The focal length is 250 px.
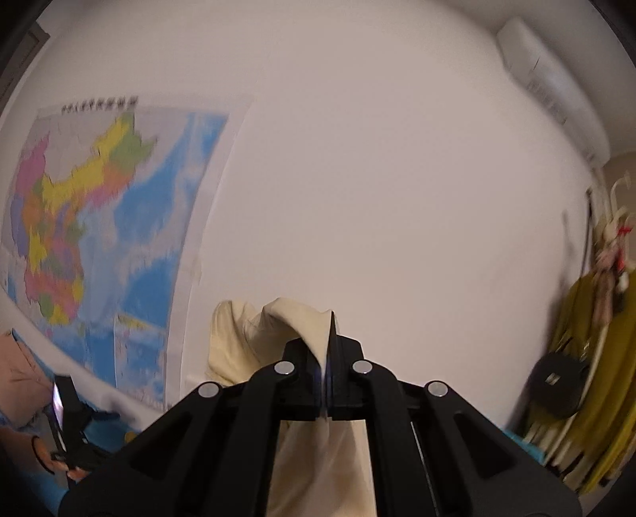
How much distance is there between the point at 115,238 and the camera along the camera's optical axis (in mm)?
361

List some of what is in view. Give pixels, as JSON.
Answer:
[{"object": "air conditioner", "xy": [553, 88]}, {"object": "cream garment", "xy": [294, 326]}, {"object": "large colourful wall map", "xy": [99, 247]}]

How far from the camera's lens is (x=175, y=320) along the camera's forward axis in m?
0.378

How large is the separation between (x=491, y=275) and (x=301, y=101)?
0.547 meters

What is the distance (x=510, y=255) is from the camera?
467 millimetres

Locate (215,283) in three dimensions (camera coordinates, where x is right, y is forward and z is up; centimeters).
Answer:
(-17.5, 39.1, -4.2)

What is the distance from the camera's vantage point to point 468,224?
0.450 meters

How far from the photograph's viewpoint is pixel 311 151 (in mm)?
410

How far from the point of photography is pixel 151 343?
36.8 cm

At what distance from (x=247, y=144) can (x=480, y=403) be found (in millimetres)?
785

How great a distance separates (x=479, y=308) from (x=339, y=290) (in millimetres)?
325

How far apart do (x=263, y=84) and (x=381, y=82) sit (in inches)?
10.07

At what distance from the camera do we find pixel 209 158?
1.269 feet

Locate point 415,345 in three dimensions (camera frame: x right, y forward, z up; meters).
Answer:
(0.186, 0.426, -0.166)

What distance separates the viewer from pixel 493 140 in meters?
0.468
